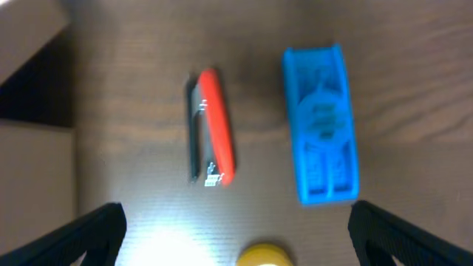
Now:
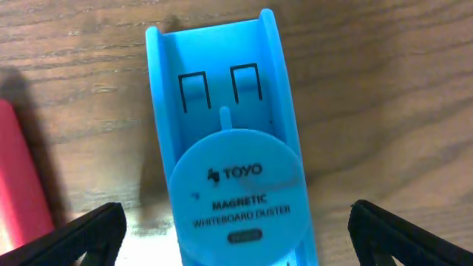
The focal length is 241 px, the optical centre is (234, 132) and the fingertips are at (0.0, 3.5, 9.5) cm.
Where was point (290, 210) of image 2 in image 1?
[344, 126]
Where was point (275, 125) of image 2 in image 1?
[339, 90]
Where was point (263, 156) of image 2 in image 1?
[334, 102]
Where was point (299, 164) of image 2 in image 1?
[348, 107]
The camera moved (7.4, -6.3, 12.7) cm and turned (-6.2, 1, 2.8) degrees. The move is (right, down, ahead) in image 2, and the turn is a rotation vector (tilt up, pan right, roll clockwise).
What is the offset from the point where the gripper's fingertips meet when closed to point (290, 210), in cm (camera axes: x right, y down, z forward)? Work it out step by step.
In image 1: (344, 126)
Lens distortion: small
Corrected for the turn = (344, 126) rotated by (6.2, -1, -2.8) degrees = (339, 95)
Parallax in y = 95 − 210 = -115 px
Pixels from centre = 95 − 132 = -37 px
Depth = (focal length × move down − pixels from centre × move ahead) ÷ parallax = (241 × (-6.3) − (-37) × 12.7) ÷ (-115) = (-1518.3 − (-469.9)) ÷ (-115) = -1048.4 ÷ (-115) = 9.1 cm
Right of the camera = (x − centre x) × depth ÷ focal length = (290 − 234) × 9.1 ÷ 241 = 2.1 cm
Down from the camera = (y − centre y) × depth ÷ focal length = (210 − 132) × 9.1 ÷ 241 = 2.9 cm
Offset = (right, down, depth) − fingertips = (2.1, 2.9, 9.1) − (0.0, 3.5, 9.5) = (2.1, -0.6, -0.4) cm
Between the fingers? maybe
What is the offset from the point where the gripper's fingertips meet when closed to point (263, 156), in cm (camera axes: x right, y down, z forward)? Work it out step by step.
In image 1: (334, 102)
Lens distortion: small
Corrected for the turn = (334, 102) rotated by (6.2, -1, -2.8) degrees = (329, 71)
Parallax in y = 71 − 156 = -85 px
Pixels from centre = 71 − 132 = -61 px
Depth = (focal length × move down − pixels from centre × move ahead) ÷ parallax = (241 × (-6.3) − (-61) × 12.7) ÷ (-85) = (-1518.3 − (-774.7)) ÷ (-85) = -743.6 ÷ (-85) = 8.7 cm
Right of the camera = (x − centre x) × depth ÷ focal length = (263 − 234) × 8.7 ÷ 241 = 1.0 cm
Down from the camera = (y − centre y) × depth ÷ focal length = (156 − 132) × 8.7 ÷ 241 = 0.9 cm
Offset = (right, down, depth) − fingertips = (1.0, 0.9, 8.7) − (0.0, 3.5, 9.5) = (1.0, -2.6, -0.8) cm
Between the fingers? no
